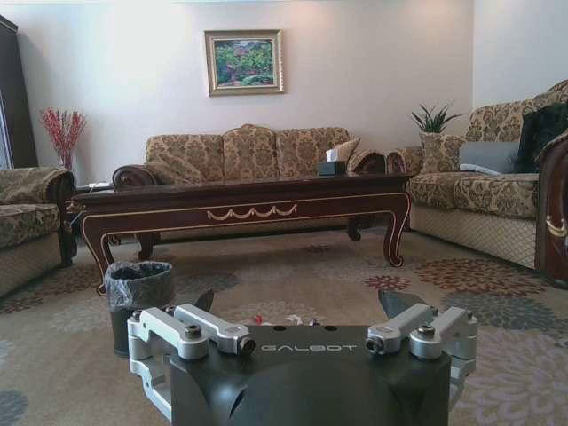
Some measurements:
The distance from the camera to the tissue box at pixel (333, 168) is 2.1 m.
The estimated depth of the surface at (323, 224) from the camera is 3.0 m.
distance from the bin at pixel (138, 291) to the surface at (178, 75) is roughly 3.1 m
In this image, the depth of the bin at pixel (138, 291) is roughly 1.1 m.
Of the table at pixel (240, 200) and the surface at (178, 75), the shallower in depth is the table at pixel (240, 200).
The surface at (47, 286) has a depth from the camera of 1.9 m.
A string stretched from the table at pixel (240, 200) to the surface at (301, 287) would measure 0.5 m.
